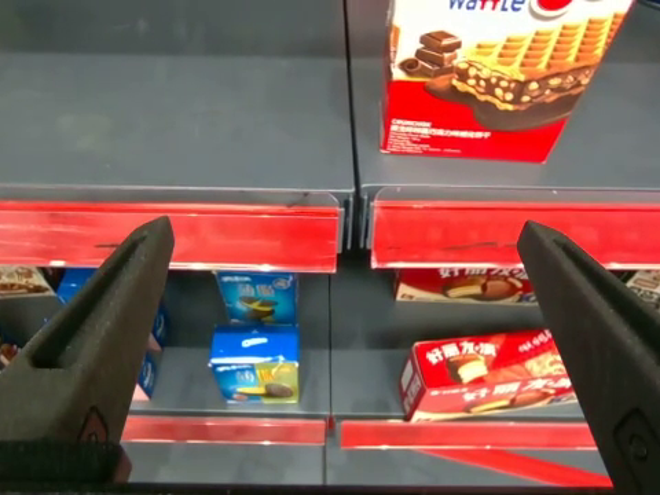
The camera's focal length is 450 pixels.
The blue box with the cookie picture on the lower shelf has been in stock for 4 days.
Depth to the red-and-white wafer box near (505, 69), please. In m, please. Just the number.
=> 0.217
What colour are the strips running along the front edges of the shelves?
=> Red
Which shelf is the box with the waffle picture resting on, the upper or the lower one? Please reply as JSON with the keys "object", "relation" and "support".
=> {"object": "waffle box", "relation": "on", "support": "upper shelf"}
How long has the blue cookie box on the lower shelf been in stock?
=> 4 days
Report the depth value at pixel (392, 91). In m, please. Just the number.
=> 0.231
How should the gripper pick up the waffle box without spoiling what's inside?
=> Grip it gently by its sides, since squeezing too hard could crush the carton and the snacks inside.
